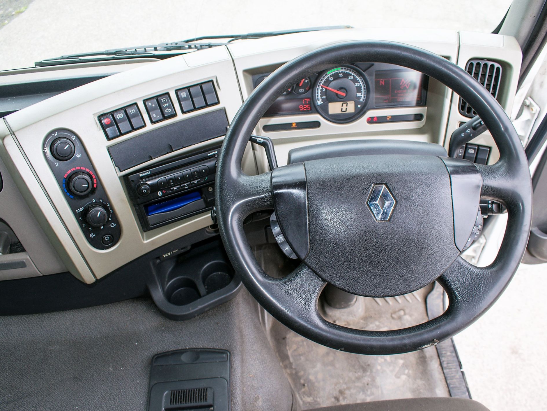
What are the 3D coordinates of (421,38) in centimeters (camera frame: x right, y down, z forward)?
(41, -47, 109)

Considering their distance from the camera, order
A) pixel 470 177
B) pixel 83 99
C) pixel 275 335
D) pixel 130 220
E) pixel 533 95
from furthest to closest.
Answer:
pixel 275 335 > pixel 533 95 > pixel 130 220 > pixel 83 99 > pixel 470 177

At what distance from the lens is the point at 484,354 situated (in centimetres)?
164

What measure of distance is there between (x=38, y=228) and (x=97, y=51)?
1.97ft

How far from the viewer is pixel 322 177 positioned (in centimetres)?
77

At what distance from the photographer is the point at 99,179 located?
1028mm

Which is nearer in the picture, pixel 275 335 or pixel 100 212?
pixel 100 212

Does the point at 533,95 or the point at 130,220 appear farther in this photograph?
the point at 533,95

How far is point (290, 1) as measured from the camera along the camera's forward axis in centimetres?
137

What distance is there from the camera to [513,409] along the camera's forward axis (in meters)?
1.51

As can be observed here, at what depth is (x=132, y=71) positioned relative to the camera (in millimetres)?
997

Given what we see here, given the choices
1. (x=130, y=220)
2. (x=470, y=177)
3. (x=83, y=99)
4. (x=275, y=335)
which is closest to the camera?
(x=470, y=177)

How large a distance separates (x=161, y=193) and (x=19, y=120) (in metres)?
0.38

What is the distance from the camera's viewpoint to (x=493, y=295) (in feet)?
2.33

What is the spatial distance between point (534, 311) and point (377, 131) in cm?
120

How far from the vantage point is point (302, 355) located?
1559 millimetres

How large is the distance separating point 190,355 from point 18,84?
970mm

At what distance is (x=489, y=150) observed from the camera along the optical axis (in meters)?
1.20

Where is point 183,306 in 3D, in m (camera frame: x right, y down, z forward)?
(-0.32, 0.36, 1.39)

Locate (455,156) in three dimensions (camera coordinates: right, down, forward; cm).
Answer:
(53, -14, 115)

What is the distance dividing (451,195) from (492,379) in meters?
1.22

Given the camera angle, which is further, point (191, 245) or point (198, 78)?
point (191, 245)

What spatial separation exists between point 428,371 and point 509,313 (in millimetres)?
523
